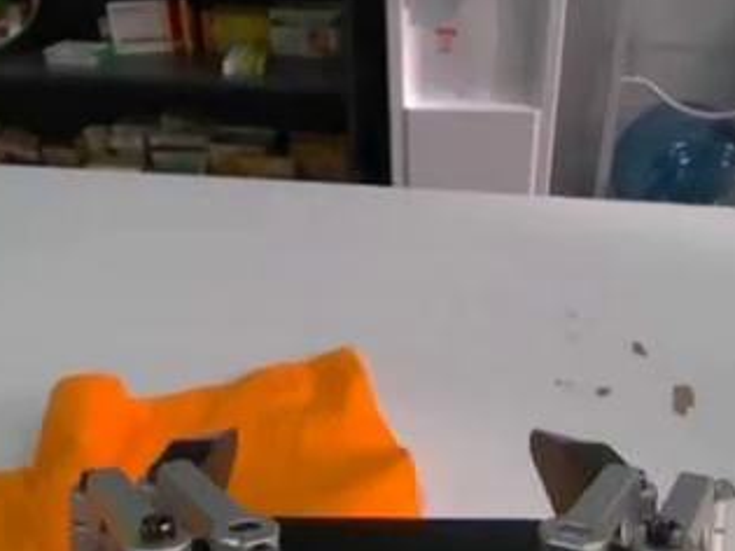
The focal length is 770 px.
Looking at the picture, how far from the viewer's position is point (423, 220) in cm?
41.5

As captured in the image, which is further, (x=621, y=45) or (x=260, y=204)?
(x=621, y=45)

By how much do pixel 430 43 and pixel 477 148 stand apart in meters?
0.21

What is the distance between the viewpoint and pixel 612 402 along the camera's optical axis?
299 millimetres

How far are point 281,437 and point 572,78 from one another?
1.55 metres

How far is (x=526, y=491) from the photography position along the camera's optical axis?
267mm

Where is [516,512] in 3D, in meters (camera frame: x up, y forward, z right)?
(-0.080, 0.259, 0.050)

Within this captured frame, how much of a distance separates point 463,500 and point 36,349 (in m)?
0.20

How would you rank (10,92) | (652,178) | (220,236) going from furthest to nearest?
(10,92), (652,178), (220,236)

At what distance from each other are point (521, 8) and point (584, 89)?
0.46 meters

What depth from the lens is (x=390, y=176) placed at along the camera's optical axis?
158.0cm

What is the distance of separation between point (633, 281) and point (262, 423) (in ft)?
0.61

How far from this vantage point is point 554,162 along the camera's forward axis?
181.1 centimetres

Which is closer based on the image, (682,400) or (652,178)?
(682,400)

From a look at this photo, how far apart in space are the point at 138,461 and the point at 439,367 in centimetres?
12.5

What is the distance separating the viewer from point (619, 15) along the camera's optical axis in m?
1.60

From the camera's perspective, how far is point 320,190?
44.8cm

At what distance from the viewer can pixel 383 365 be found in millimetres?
323

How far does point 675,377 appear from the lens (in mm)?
308

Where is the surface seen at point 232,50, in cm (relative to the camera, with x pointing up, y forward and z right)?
(47.5, 159.9, -28.6)

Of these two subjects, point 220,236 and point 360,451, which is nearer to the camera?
point 360,451

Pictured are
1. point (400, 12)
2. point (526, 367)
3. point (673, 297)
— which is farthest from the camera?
point (400, 12)

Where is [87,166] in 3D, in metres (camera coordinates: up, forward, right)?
(0.267, 1.856, -0.688)
